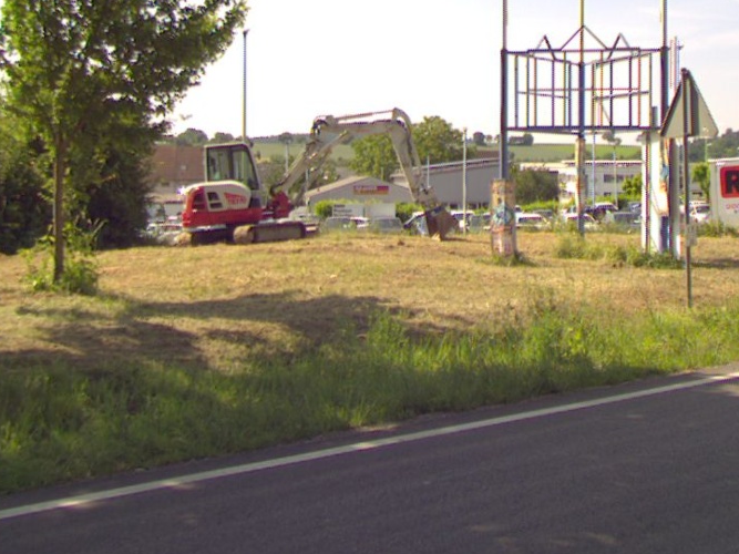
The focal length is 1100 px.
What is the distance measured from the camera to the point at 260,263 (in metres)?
17.2

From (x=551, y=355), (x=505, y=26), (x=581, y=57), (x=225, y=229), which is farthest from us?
(x=225, y=229)

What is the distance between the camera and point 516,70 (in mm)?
22945

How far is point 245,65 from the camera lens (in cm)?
3466

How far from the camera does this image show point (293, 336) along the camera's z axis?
11374 mm

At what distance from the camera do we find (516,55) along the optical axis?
22.9 metres

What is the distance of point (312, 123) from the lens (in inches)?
1052

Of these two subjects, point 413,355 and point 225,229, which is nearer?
point 413,355

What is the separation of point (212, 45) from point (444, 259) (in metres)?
6.79

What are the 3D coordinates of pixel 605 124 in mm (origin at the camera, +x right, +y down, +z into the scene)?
(4796, -2992, 22289)

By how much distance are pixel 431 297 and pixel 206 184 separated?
13.1 m

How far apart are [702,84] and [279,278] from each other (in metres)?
6.38

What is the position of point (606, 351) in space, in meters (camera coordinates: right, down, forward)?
(2.24, 0.67, 10.49)

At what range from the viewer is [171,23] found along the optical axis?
1279cm

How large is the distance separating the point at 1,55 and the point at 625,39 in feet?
46.0

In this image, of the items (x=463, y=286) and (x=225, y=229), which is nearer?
(x=463, y=286)

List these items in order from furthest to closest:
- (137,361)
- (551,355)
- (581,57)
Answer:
(581,57) > (137,361) > (551,355)

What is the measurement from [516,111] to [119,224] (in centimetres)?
1192

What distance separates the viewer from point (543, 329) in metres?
10.5

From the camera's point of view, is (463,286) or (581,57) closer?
(463,286)

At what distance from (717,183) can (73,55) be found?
27.0 m

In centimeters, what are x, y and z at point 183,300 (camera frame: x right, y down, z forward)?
(-232, 27, 1376)

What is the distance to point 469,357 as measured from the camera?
11.0 metres
